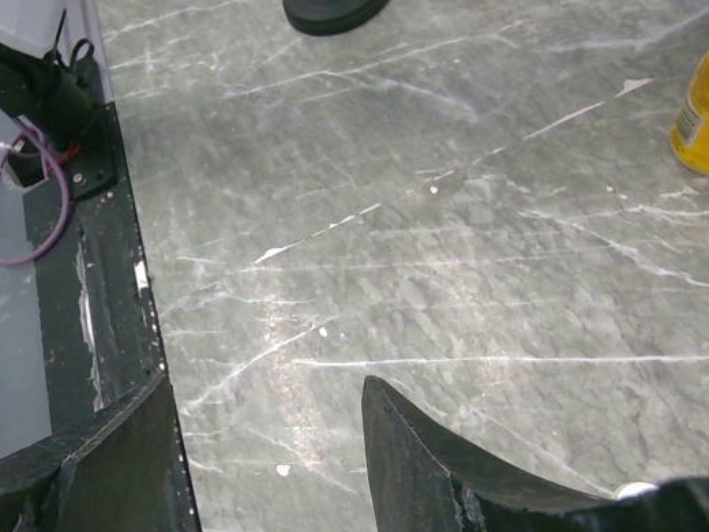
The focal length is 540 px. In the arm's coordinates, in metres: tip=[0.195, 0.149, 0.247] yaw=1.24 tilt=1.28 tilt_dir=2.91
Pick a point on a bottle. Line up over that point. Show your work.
Bottle: pixel (690, 133)
Going straight down, the gripper lands at: (395, 479)
Gap right in the image ≈ 0.210 m
Gap up in the image ≈ 0.205 m
Image right, in the arm's axes = (cos(yaw), sin(yaw)) = (cos(1.24), sin(1.24)) = (0.325, 0.946)
Image up, in the arm's axes = (-sin(yaw), cos(yaw)) = (-0.946, 0.325)
Move = gap right · image right + gap up · image up = 0.210 · (0.325, 0.946) + 0.205 · (-0.946, 0.325) = (-0.126, 0.265) m
Target = tip + move = (0.195, 0.149) + (-0.126, 0.265) = (0.069, 0.414) m
Length of the move = √((-0.126)² + 0.265²) = 0.293 m
Lined up before the move (within 0.02 m)? 0.293 ≥ 0.02, so no
